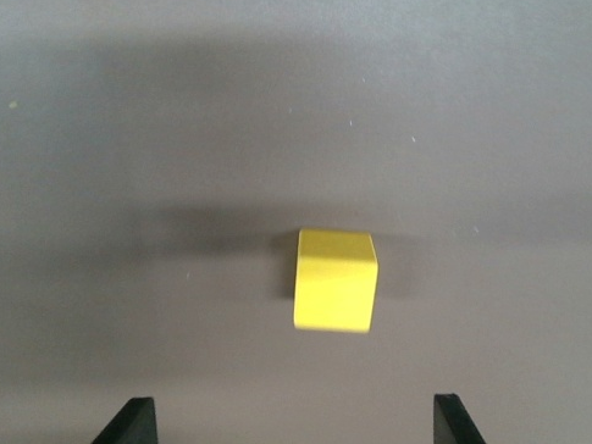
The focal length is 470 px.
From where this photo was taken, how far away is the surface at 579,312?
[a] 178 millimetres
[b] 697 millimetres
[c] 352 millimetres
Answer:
c
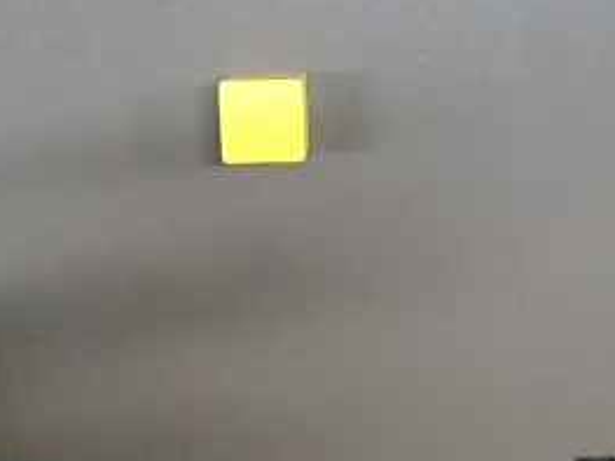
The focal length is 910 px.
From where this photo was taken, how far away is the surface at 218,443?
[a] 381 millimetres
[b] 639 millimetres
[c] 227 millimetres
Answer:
b
